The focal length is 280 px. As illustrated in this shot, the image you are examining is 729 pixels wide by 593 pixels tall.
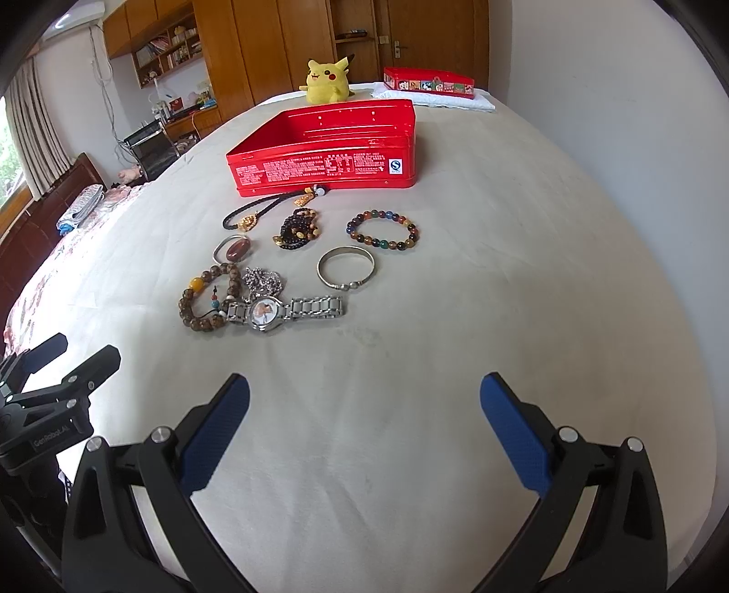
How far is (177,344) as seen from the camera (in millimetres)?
205

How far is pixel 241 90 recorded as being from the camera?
168.0 centimetres

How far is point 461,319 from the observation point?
198mm

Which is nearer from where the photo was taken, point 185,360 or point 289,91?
point 185,360

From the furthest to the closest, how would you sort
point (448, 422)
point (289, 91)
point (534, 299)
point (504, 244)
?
point (289, 91), point (504, 244), point (534, 299), point (448, 422)

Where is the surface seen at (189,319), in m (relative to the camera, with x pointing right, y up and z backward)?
(-0.156, -0.018, -0.212)

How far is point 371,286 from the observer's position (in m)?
0.227

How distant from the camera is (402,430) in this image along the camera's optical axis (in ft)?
0.501

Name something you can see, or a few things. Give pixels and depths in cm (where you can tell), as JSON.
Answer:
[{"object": "silver watch", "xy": [269, 312], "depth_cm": 21.3}, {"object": "silver chain", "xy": [264, 280]}, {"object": "open red tin box", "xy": [319, 169], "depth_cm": 31.1}, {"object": "dark bead bracelet", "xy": [299, 230]}, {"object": "coloured bead bracelet", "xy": [383, 230]}, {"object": "silver bangle", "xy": [346, 269]}]

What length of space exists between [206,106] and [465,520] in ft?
9.719

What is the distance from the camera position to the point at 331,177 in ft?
1.047

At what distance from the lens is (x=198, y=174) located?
0.454m

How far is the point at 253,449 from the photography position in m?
0.150

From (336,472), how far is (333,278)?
6.02 inches

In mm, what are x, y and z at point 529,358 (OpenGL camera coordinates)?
(117, -42, -172)

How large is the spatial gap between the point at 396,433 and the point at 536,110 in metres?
1.960

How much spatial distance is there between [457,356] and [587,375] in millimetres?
109

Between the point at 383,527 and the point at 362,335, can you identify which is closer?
the point at 383,527
